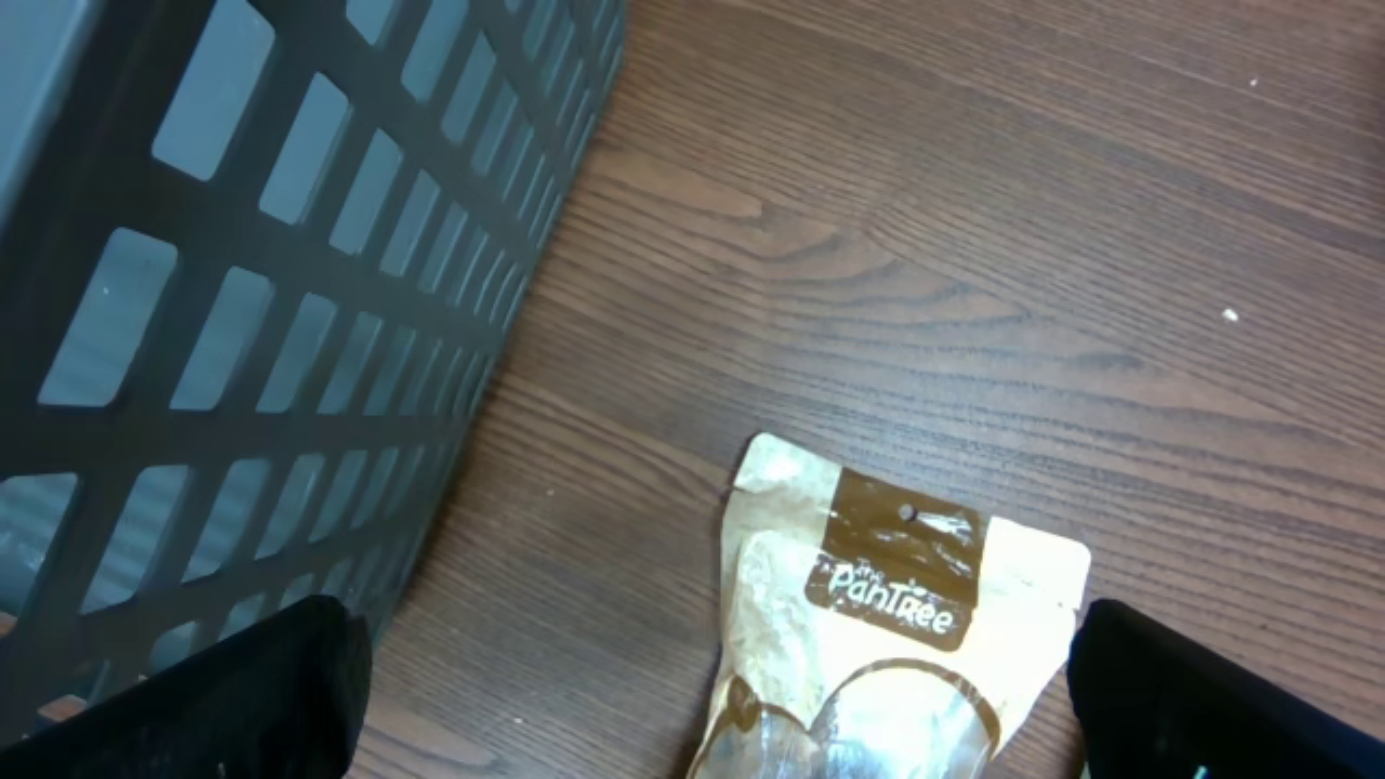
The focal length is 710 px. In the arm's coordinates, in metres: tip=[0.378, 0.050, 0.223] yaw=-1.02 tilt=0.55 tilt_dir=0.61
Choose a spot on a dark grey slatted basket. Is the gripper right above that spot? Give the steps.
Dark grey slatted basket: at (291, 161)
Going straight down, the gripper lands at: (710, 513)
Error right in the picture ≈ -0.073 m
Error up in the picture ≈ 0.076 m
Picture right, in the arm's axes = (cos(yaw), sin(yaw)) = (cos(-1.02), sin(-1.02)) = (0.523, -0.852)
Picture up, in the arm's axes = (-sin(yaw), cos(yaw)) = (0.852, 0.523)
Move = error right * picture right + error up * picture up = -0.073 * (0.523, -0.852) + 0.076 * (0.852, 0.523) = (0.027, 0.102) m
Target = tip + move = (0.378, 0.050) + (0.027, 0.102) = (0.405, 0.152) m
Length of the move = sqrt(0.027^2 + 0.102^2) = 0.106 m
Lined up (within 0.02 m)? 0.106 >= 0.02, so no
